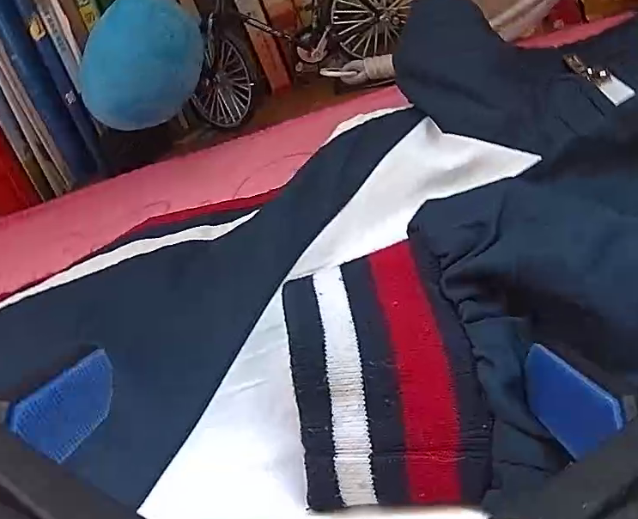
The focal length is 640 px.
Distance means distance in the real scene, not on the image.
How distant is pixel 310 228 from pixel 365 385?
9.8 centimetres

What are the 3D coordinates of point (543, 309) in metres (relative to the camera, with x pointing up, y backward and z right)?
(-0.013, -0.154, 0.056)

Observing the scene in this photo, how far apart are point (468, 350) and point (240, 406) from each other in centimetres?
7.3

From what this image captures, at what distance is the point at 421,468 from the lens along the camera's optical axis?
139 millimetres

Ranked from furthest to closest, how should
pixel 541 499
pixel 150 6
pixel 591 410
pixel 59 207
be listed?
pixel 59 207, pixel 150 6, pixel 591 410, pixel 541 499

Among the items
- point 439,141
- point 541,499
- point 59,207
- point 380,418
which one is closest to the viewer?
point 541,499

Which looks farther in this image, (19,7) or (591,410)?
(19,7)

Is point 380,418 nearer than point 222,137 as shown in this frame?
Yes

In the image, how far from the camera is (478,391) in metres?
0.143

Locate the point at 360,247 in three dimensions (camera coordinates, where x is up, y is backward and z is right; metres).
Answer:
(0.004, -0.222, 0.014)

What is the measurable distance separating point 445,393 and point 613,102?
0.173 meters

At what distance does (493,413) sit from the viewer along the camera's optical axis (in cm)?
13.9

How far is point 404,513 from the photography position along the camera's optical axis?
0.139 meters

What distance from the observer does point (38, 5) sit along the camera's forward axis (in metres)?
0.325

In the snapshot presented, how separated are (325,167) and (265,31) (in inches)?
6.00

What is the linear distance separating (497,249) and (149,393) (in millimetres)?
119

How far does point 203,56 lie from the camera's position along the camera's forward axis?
34.4 centimetres

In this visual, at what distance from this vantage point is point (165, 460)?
179mm

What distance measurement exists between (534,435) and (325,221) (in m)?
0.127

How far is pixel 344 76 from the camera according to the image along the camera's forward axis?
1.178 ft

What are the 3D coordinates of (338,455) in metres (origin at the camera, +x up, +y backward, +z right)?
(-0.046, -0.145, 0.005)

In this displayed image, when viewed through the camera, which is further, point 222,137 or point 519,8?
point 222,137

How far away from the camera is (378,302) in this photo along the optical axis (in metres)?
0.165
